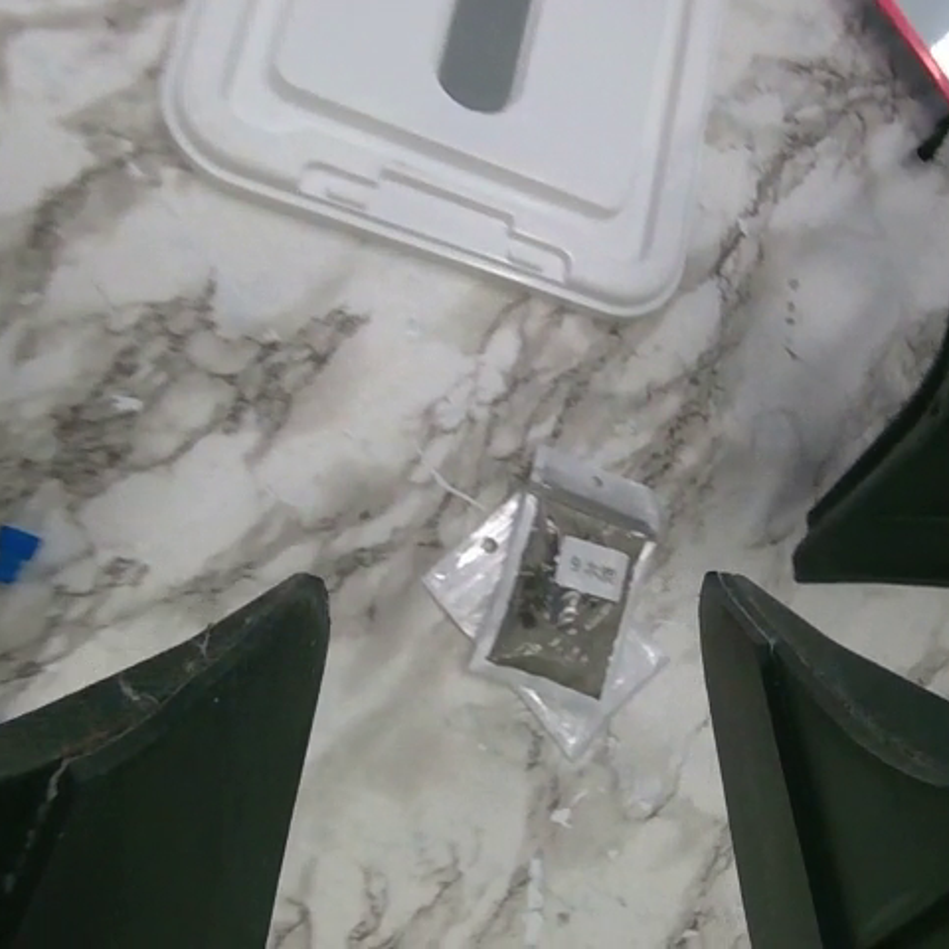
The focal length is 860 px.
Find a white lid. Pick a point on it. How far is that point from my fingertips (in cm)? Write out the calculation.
Where the fingertips would meet: at (517, 593), depth: about 14.9 cm
White lid: at (536, 188), depth: about 35.3 cm
Forward = object depth - fingertip depth = 35.3 - 14.9 = 20.4 cm
Right of the fingertips: about -0.2 cm
Down from the fingertips: about -14.1 cm
Straight-line distance = sqrt(forward^2 + right^2 + down^2) = sqrt(20.4^2 + (-0.2)^2 + (-14.1)^2) = 24.8 cm
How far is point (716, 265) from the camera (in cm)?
39.9
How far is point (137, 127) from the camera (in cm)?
30.9
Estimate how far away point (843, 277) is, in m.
0.426
